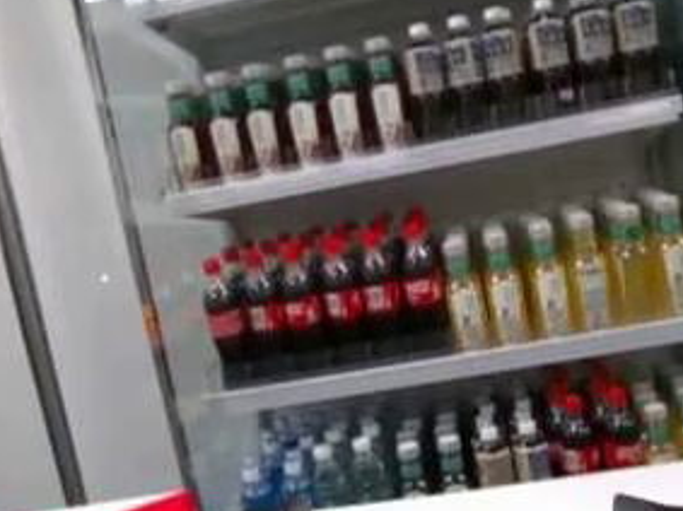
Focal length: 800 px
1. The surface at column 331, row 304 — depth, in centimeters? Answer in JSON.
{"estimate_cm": 137.8}
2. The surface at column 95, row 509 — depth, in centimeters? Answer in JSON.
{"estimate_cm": 70.9}
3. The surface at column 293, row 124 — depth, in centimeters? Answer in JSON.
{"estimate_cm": 140.1}
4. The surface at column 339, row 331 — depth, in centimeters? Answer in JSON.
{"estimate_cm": 138.5}
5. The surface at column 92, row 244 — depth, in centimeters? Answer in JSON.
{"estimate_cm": 210.2}
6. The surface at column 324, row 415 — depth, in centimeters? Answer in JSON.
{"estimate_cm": 162.0}
